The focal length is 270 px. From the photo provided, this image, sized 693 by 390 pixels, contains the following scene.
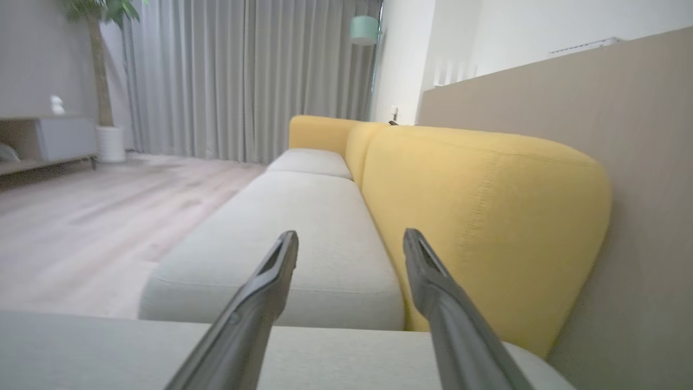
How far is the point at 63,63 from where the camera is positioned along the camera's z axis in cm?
225.2

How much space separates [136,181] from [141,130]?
153.5 cm

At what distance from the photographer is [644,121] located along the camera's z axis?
0.454 m

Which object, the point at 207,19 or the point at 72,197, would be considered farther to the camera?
the point at 207,19

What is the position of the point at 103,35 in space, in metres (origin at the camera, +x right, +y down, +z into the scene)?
(-2.549, -1.899, 2.623)

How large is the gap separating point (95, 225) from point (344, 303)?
63.64 inches

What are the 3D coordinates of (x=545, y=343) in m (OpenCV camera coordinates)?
(0.424, 0.270, 0.557)

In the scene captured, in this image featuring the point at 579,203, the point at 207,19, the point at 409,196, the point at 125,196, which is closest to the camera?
the point at 579,203

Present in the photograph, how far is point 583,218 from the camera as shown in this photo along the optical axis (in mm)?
456

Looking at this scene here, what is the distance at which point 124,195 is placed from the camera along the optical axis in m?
1.875

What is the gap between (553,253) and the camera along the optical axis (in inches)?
18.66

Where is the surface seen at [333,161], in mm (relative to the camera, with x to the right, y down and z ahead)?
(-111, -437, 2086)

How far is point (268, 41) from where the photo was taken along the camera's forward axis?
3.097 meters

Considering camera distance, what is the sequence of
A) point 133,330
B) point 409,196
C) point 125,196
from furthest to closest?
point 125,196 → point 409,196 → point 133,330

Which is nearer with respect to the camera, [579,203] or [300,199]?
[579,203]

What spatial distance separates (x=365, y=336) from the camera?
410mm

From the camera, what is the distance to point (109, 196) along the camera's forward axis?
71.63 inches

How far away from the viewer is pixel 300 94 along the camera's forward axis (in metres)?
3.328

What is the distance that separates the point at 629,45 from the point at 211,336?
80.2 centimetres

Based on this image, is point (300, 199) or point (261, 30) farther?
point (261, 30)

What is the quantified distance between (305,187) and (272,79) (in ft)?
8.729

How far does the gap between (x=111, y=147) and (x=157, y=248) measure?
218.4 centimetres

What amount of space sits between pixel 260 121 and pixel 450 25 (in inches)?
100.60
